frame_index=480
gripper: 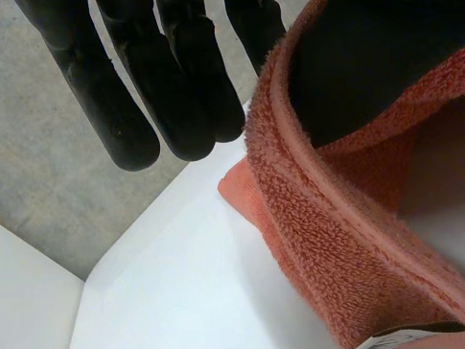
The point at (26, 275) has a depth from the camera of 55cm.
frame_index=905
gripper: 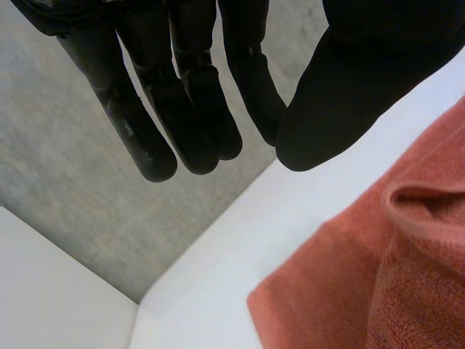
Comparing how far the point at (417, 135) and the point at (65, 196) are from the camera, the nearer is the point at (417, 135).
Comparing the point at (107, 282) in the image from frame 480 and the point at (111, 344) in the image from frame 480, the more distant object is the point at (107, 282) in the image from frame 480.
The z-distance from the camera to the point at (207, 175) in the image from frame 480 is 52cm.
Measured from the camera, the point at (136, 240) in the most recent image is 61cm away.
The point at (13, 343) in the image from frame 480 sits 43cm from the camera.
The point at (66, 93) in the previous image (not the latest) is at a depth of 59cm.
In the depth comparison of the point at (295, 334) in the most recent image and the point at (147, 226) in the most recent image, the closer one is the point at (295, 334) in the most recent image.
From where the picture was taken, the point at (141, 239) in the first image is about 55cm away.
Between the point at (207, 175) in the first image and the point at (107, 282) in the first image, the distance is 21cm.
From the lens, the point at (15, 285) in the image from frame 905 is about 43cm away.
